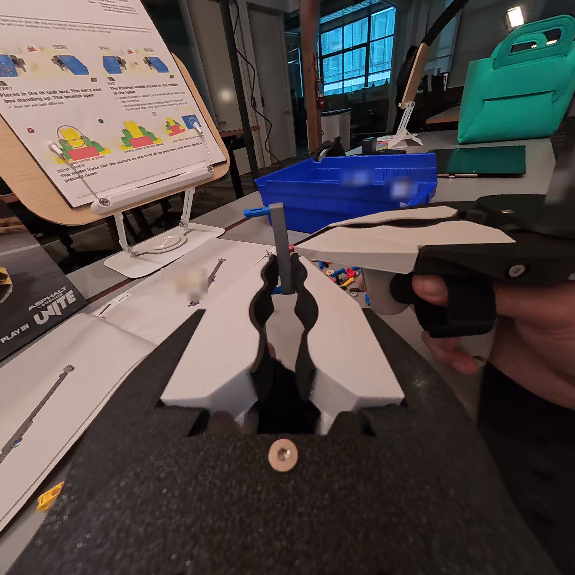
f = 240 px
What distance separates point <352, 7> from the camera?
471 cm

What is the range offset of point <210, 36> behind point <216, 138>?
324 cm

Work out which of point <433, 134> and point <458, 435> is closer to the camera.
Point <458, 435>

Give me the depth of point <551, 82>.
79 cm

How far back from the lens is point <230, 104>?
425 cm

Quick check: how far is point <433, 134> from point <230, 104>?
418 cm

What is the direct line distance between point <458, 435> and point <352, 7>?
730 cm

